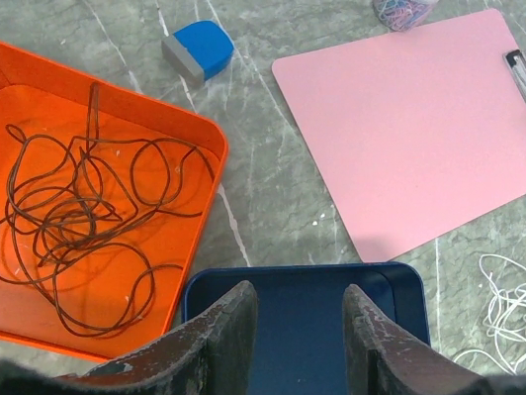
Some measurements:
Query: Is the gripper located right or left of the orange tray located at (4, 86) in the camera view?
A) left
B) right
Result: B) right
Query: Can you tell me whether moving the gripper 20 in forward would leave its fingertips short of the orange tray located at (4, 86)?
A) Yes
B) No
Result: B) No
